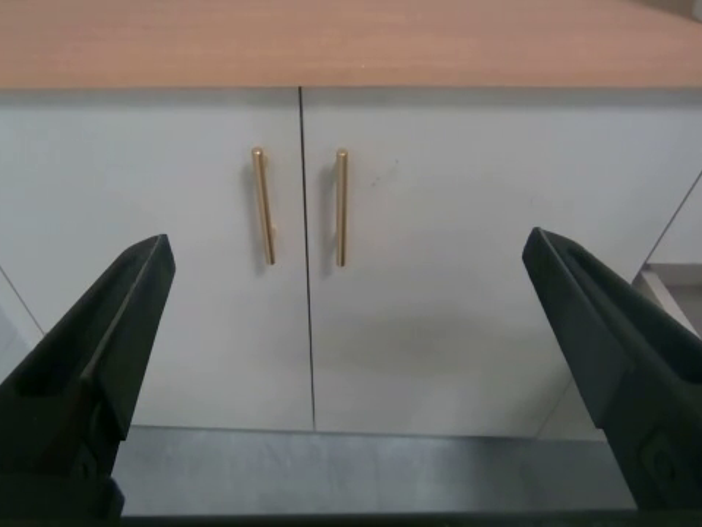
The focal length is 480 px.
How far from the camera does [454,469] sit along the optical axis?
2.797 feet

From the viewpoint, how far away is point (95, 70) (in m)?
0.37

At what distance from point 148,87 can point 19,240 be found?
25.7 cm

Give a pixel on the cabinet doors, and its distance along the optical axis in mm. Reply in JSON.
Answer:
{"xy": [464, 293], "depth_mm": 556}

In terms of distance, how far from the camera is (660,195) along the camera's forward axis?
470mm

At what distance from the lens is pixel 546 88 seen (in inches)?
15.38

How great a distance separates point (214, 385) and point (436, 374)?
1.036 feet

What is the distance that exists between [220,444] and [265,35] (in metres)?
0.72

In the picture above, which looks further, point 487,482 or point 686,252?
point 487,482

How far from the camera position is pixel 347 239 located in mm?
494

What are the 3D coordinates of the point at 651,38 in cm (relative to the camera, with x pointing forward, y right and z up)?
(40.1, 23.8, 17.9)

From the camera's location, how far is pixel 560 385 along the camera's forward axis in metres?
0.70

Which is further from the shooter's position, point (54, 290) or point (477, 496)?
point (477, 496)

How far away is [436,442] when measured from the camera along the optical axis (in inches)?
34.75

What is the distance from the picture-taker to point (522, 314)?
584mm

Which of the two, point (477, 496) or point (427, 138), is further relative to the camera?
point (477, 496)

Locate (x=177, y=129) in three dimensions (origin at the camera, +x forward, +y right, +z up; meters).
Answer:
(0.405, -0.150, 0.115)

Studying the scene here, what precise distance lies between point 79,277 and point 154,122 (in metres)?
0.24
